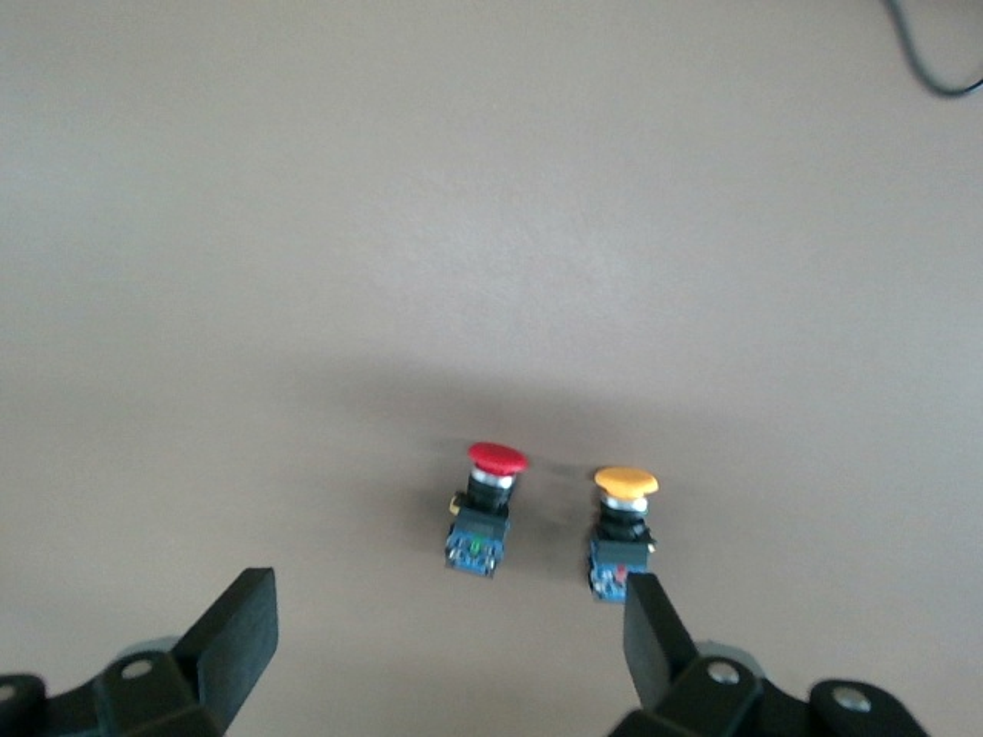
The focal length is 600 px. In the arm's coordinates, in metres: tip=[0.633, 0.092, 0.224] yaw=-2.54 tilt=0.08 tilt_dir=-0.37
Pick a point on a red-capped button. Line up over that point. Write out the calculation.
Red-capped button: at (496, 459)
Going straight down, the gripper lands at: (490, 450)
Error right in the picture ≈ 0.005 m
Error up in the picture ≈ -0.005 m
Picture right, in the arm's axes = (cos(yaw), sin(yaw)) = (cos(-2.54), sin(-2.54)) = (-0.824, -0.566)
Picture up, in the arm's axes = (-sin(yaw), cos(yaw)) = (0.566, -0.824)
Move = error right * picture right + error up * picture up = 0.005 * (-0.824, -0.566) + (-0.005) * (0.566, -0.824) = (-0.007, 0.001) m
Target = tip + move = (0.633, 0.092) + (-0.007, 0.001) = (0.626, 0.093) m
Distance to move = sqrt((-0.007)^2 + 0.001^2) = 0.007 m
Lined up already (within 0.02 m)? 0.007 < 0.02, so yes
